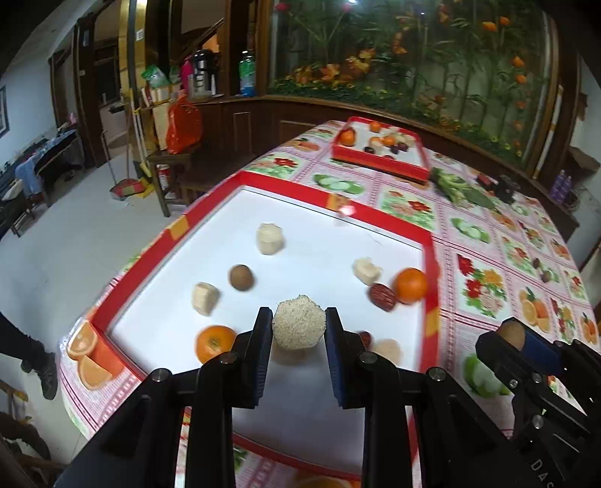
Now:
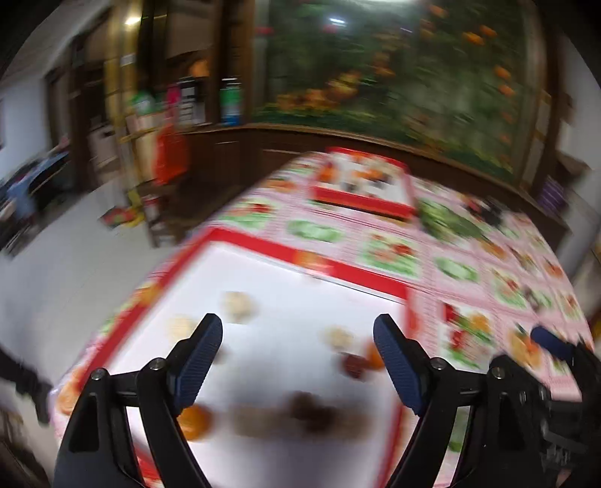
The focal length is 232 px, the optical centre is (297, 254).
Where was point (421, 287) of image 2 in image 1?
[438, 239]
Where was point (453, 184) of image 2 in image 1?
[466, 162]
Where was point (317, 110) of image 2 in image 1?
[333, 84]
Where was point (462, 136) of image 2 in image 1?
[475, 118]
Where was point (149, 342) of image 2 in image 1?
[173, 274]
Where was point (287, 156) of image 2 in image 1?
[302, 128]
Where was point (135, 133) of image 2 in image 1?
[147, 105]
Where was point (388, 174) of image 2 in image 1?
[405, 143]
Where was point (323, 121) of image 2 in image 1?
[339, 95]
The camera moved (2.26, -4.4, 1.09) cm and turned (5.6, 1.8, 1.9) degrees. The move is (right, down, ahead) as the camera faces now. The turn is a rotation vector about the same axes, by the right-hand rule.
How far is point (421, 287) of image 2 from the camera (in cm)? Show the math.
In image 1: (438, 239)
Lens distortion: too large to triangulate
Depth ≈ 27.9 cm
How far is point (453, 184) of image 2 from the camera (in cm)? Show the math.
In image 1: (466, 162)
Lens distortion: too large to triangulate
Depth ≈ 105.5 cm
